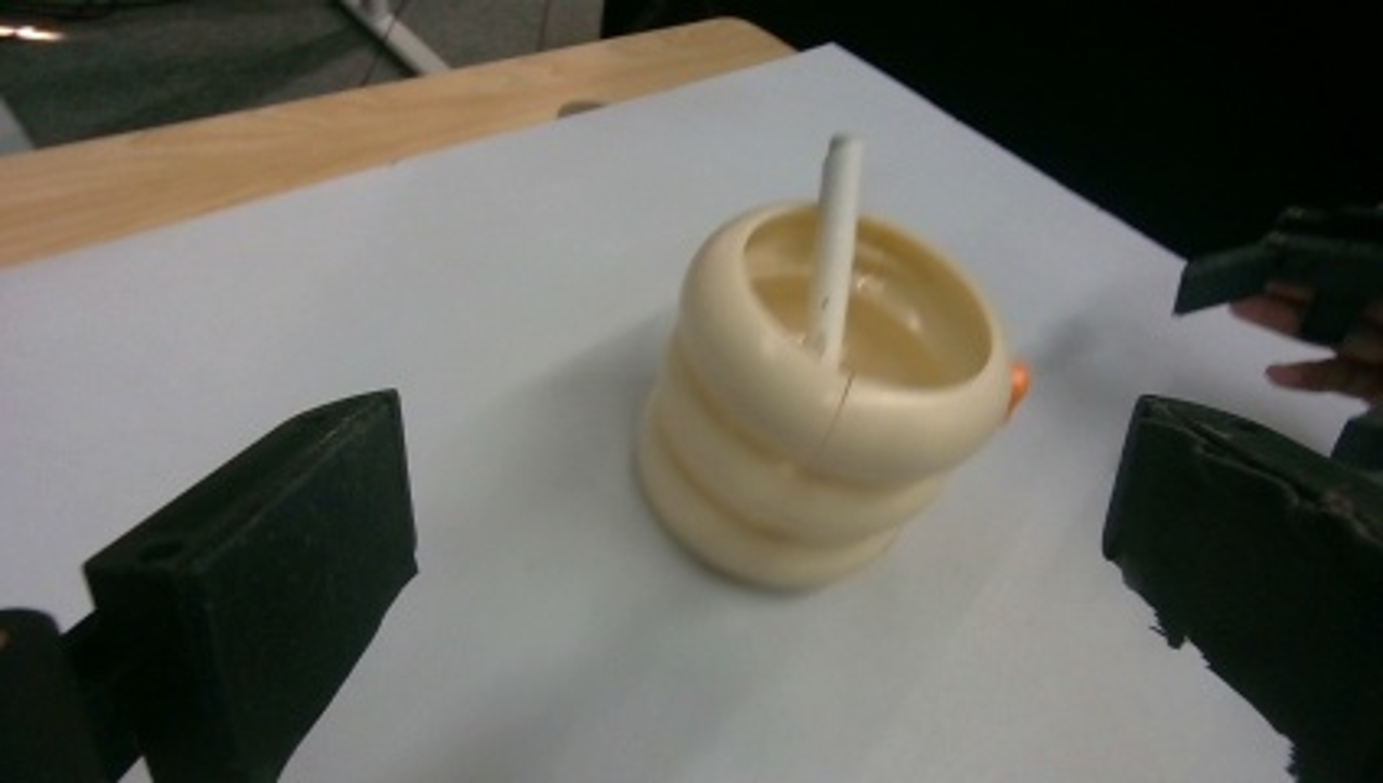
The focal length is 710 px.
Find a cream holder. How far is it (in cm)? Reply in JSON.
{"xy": [800, 451], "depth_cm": 18.8}
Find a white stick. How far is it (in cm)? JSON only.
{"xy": [836, 207], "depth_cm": 21.0}
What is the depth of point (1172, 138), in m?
0.662
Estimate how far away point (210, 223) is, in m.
0.292
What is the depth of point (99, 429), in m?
0.224
